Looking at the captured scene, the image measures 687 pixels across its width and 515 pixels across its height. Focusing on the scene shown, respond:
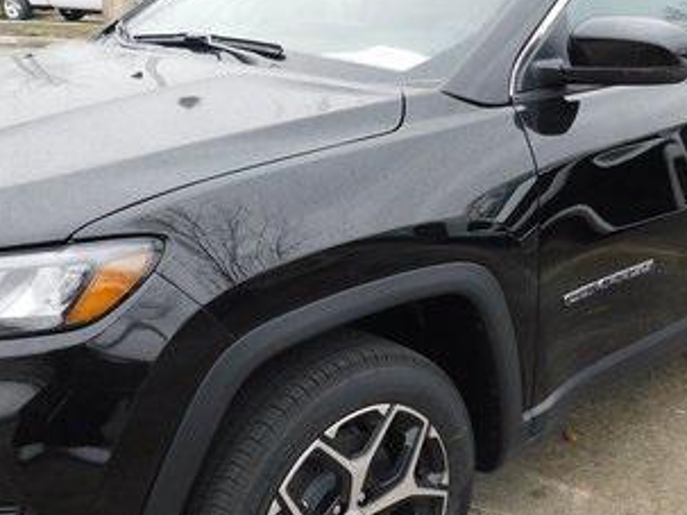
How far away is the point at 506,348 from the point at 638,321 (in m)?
0.62

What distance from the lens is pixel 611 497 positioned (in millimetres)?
2914

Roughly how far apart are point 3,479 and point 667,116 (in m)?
1.90

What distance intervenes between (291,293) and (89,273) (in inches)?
14.9

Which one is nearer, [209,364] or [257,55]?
[209,364]

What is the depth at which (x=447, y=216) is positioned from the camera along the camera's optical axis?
2.06 metres

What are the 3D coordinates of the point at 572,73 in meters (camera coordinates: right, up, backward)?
(0.53, 0.43, -2.29)

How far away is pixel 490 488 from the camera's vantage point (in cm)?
295

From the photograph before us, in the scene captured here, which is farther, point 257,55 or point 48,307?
point 257,55

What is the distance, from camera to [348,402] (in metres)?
1.94

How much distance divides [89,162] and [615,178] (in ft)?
4.34

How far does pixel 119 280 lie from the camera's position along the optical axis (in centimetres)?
163

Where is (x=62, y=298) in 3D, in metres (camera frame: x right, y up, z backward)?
(-0.47, -0.07, -1.61)

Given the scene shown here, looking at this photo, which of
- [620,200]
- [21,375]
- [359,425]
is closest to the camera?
[21,375]

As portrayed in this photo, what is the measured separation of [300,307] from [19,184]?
0.55 meters

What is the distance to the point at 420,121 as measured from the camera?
2.11 m

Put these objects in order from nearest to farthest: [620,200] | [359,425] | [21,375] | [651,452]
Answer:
[21,375]
[359,425]
[620,200]
[651,452]

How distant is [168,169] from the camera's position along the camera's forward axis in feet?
5.84

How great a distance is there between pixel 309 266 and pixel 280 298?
3.4 inches

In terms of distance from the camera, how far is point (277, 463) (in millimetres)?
1849

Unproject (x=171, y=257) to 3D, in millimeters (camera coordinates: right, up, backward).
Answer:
(-296, 0, -1674)

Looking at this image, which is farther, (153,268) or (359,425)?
(359,425)

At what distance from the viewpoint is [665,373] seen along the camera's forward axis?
3.77 meters
